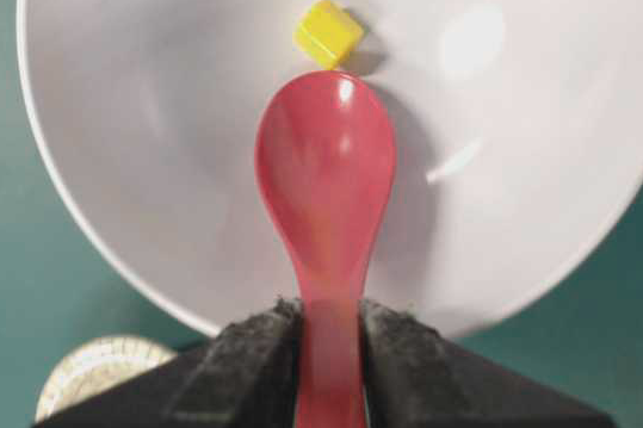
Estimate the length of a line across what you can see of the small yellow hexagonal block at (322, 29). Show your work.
Actual size ≈ 1.6 cm
Opposite edges: (306, 15), (348, 52)
Apparent size = √((348 - 306)² + (52 - 15)²) = 56 px
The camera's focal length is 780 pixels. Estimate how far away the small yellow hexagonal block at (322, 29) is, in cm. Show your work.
Depth = focal length · actual size / apparent size = 780 · 1.6 / 56 = 22.3 cm
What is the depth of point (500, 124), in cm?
21.3
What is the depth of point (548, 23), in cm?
19.9
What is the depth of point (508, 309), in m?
0.176
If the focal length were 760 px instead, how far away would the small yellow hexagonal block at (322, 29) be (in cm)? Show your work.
Depth = focal length · actual size / apparent size = 760 · 1.6 / 56 = 21.7 cm
